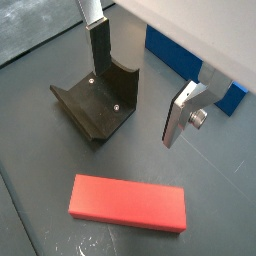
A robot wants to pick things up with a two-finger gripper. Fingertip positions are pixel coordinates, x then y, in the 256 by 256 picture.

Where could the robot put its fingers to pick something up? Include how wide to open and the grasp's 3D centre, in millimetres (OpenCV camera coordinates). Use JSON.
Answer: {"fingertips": [[125, 238], [129, 177]], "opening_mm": 63, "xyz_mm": [3, 83, 221]}

